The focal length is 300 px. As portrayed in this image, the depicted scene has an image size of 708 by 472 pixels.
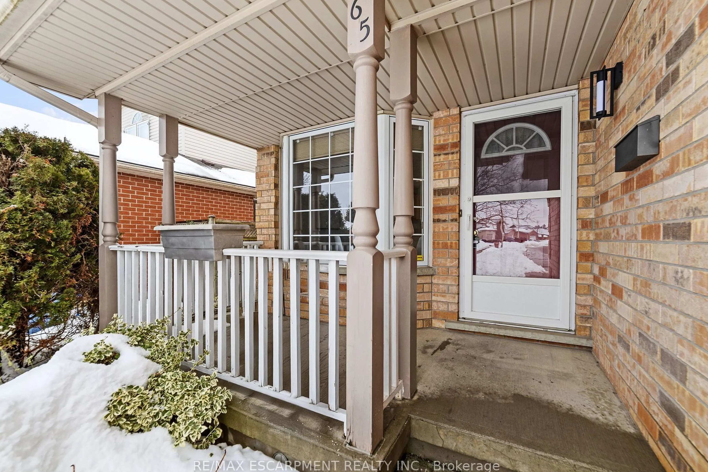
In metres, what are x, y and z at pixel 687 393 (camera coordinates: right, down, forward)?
(1.30, 0.61, 1.19)

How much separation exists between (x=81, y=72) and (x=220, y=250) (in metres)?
2.20

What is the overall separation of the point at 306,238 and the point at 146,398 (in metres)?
2.50

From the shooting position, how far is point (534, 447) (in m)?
1.42

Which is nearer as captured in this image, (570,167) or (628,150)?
(628,150)

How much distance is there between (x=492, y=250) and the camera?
3119mm

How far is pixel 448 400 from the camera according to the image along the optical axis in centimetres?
183

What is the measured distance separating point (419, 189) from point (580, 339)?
6.76 ft

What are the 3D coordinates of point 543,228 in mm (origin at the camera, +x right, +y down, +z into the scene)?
(1826, -68, 2932)

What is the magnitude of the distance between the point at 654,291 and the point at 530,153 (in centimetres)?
187

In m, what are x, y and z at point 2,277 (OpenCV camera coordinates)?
(-2.60, 0.30, 2.13)

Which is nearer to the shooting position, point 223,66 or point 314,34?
point 314,34

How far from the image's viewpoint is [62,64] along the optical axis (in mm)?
2451

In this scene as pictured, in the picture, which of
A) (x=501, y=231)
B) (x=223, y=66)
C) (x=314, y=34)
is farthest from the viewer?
(x=501, y=231)

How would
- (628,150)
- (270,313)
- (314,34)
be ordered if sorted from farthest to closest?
(270,313) > (314,34) > (628,150)

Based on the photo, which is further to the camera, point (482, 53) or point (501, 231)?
point (501, 231)

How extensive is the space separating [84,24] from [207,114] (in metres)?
1.40

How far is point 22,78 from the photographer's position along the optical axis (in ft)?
8.38

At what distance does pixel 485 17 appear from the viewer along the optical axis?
1.92 m

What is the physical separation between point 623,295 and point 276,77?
3040 mm

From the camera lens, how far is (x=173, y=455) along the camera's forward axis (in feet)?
5.07

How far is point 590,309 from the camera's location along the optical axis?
268cm

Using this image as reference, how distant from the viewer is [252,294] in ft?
6.48
